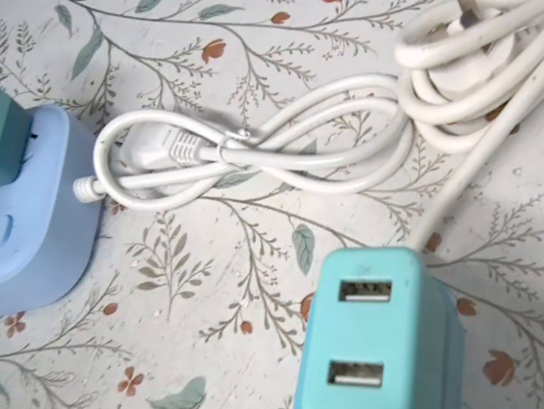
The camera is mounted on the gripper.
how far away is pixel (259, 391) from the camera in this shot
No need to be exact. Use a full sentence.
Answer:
Along the camera's viewing axis, pixel (259, 391) is 19 cm out.
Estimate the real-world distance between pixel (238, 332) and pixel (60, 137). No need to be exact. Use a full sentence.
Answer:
Measured in 3D, the distance from pixel (238, 332) to pixel (60, 137) is 13 cm.
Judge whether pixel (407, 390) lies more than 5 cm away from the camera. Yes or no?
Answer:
Yes
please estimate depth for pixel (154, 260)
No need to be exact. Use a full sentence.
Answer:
In this image, the depth of pixel (154, 260) is roughly 25 cm.
